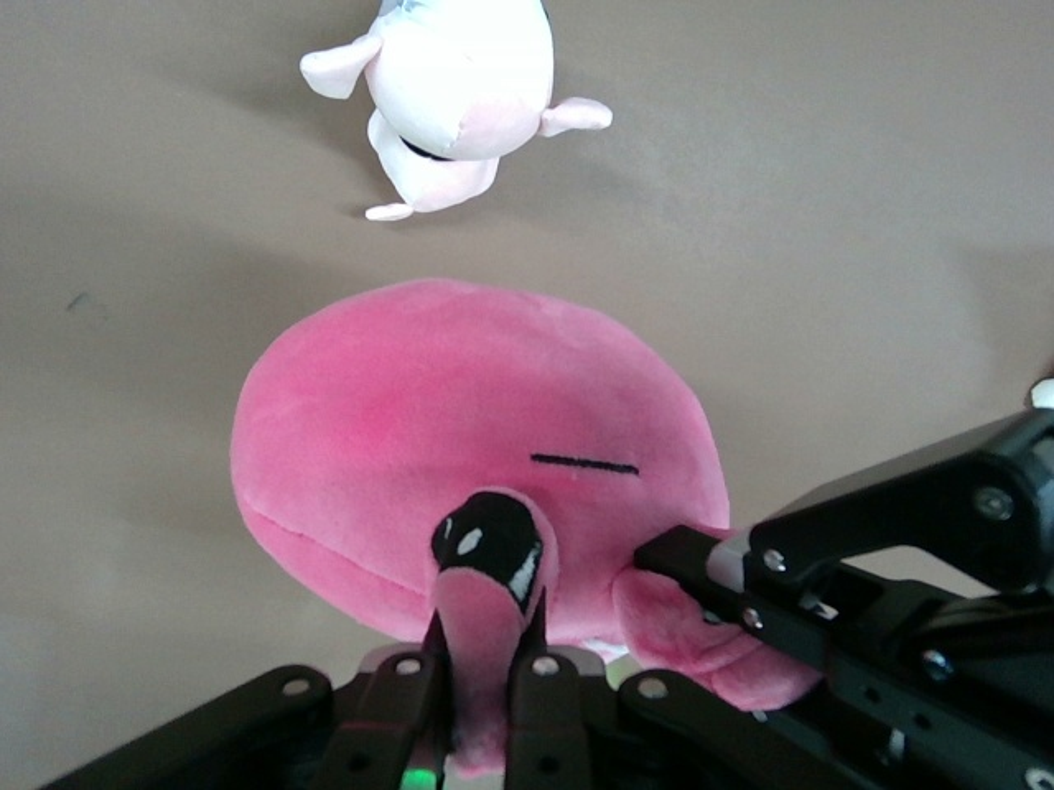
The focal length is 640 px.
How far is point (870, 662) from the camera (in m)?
0.140
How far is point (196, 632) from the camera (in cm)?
56.4
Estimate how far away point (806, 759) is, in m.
0.092
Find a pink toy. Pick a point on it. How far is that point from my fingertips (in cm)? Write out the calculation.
Where the fingertips would meet: at (492, 643), depth ≈ 16.4 cm
Pink toy: at (455, 448), depth ≈ 17.9 cm
Forward = object depth - fingertip depth = 17.9 - 16.4 = 1.5 cm
Right of the fingertips ≈ -1.1 cm
Down from the fingertips ≈ -4.9 cm
Total distance = √(forward² + right² + down²) = √(1.5² + (-1.1)² + (-4.9)²) = 5.2 cm
